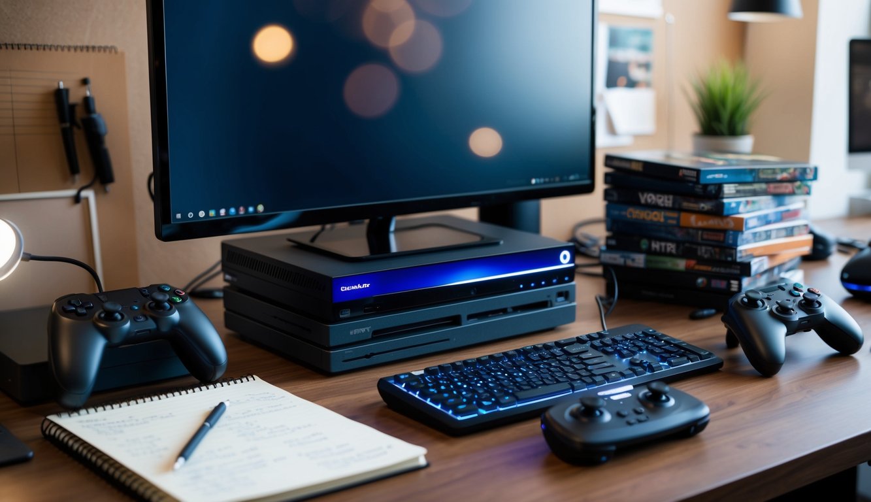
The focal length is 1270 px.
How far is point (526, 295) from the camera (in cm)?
140.3
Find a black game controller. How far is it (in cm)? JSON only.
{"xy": [127, 328], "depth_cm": 115.4}
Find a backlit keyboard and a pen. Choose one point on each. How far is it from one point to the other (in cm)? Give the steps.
Backlit keyboard: at (540, 376), depth ~ 119.3 cm
Pen: at (97, 138), depth ~ 143.9 cm
Difference in the image plane ~ 54.1 cm
Depth difference = 143.9 - 119.3 = 24.6 cm
Total distance = sqrt(difference in the image plane**2 + depth difference**2) = sqrt(54.1**2 + 24.6**2) = 59.4 cm
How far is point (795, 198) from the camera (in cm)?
163.9
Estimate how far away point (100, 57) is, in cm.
144.8
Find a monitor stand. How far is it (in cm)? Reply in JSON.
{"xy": [415, 234], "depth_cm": 147.8}
